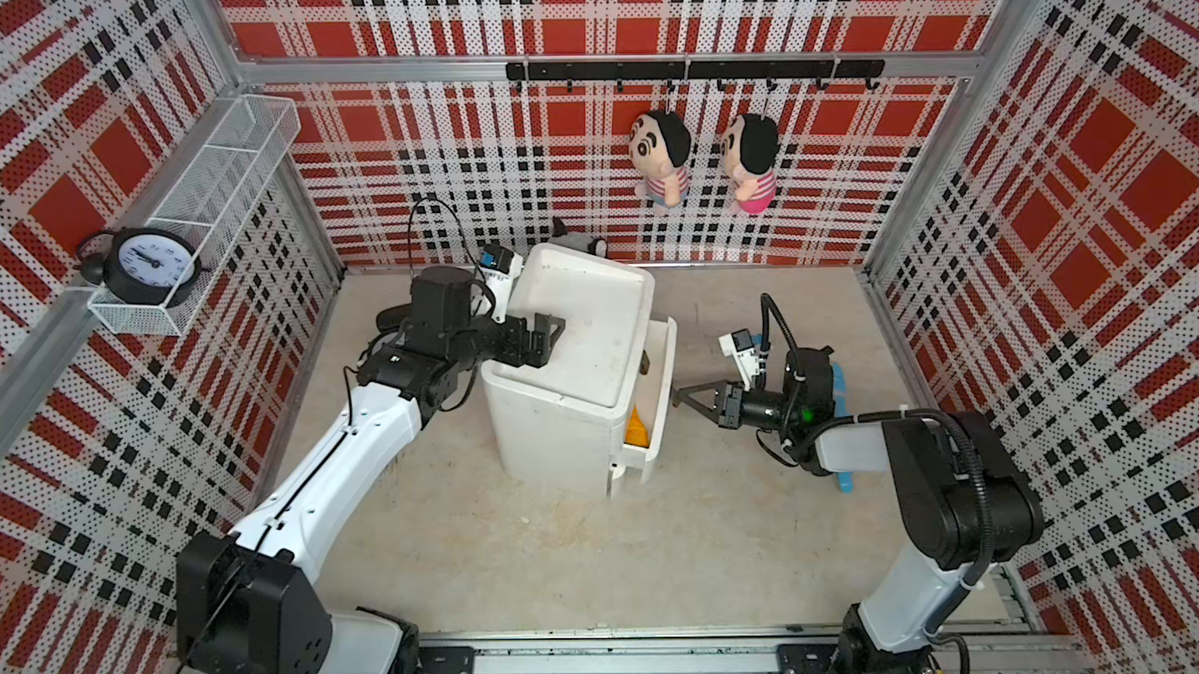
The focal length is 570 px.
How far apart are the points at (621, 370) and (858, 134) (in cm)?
66.1
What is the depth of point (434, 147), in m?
1.054
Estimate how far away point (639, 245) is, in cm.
127.2
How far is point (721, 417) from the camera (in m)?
0.831
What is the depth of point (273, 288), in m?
1.053
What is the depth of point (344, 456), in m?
0.484
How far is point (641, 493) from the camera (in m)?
0.914
